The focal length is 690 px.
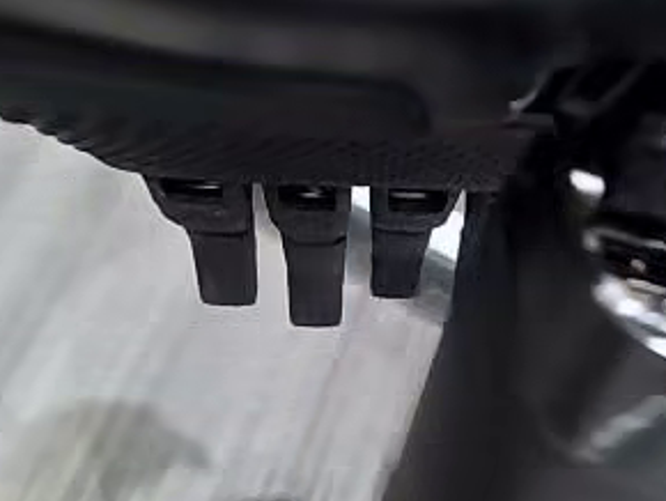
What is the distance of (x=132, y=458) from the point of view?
0.628 metres

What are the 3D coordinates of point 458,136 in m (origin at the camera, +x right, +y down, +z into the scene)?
(0.013, -0.011, 0.071)

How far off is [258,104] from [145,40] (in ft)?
0.037

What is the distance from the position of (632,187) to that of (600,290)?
0.037 feet

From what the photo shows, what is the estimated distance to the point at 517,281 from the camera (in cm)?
6.9

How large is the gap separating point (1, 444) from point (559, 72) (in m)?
0.635

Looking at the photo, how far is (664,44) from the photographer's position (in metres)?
0.056

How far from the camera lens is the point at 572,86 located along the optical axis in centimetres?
6.4

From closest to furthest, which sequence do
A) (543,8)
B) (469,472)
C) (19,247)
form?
(543,8) → (469,472) → (19,247)

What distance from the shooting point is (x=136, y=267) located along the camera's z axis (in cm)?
68.4

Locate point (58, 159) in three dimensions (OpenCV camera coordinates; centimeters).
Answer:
(-25.3, -8.2, 68.9)

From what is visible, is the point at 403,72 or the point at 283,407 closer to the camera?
the point at 403,72

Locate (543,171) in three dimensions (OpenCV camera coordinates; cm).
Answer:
(2.1, -0.8, 6.9)

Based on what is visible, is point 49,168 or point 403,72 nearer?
point 403,72

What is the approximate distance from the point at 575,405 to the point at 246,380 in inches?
25.42

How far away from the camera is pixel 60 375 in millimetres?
630

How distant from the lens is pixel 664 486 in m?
0.062

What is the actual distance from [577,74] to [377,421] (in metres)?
0.697

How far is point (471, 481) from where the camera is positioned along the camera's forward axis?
0.076 m

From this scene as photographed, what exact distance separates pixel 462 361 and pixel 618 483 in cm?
2.2

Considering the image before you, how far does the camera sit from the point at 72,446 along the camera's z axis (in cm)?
61.4

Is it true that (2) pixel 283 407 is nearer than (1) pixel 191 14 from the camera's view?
No

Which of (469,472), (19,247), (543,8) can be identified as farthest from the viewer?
(19,247)
